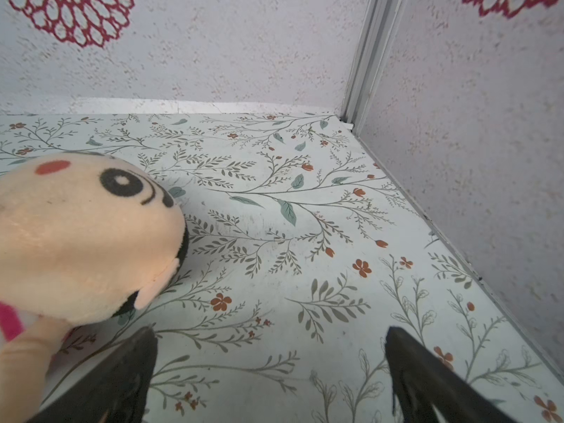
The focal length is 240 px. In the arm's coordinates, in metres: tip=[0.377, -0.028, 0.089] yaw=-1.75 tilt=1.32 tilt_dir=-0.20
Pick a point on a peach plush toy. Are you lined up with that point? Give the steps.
Peach plush toy: pixel (74, 243)
Where the gripper would land if lowered vertically: (267, 398)
Error right in the picture ~ -0.102 m
Error up in the picture ~ 0.040 m
Picture right, in the arm's axes = (cos(yaw), sin(yaw)) = (cos(-1.75), sin(-1.75)) = (-0.178, -0.984)
Picture up, in the arm's axes = (-sin(yaw), cos(yaw)) = (0.984, -0.178)
Move = error right * picture right + error up * picture up = -0.102 * (-0.178, -0.984) + 0.040 * (0.984, -0.178) = (0.058, 0.093) m
Target = tip + move = (0.377, -0.028) + (0.058, 0.093) = (0.435, 0.065) m
Length of the move = sqrt(0.058**2 + 0.093**2) = 0.110 m
Lined up (within 0.02 m)? 0.110 >= 0.02, so no
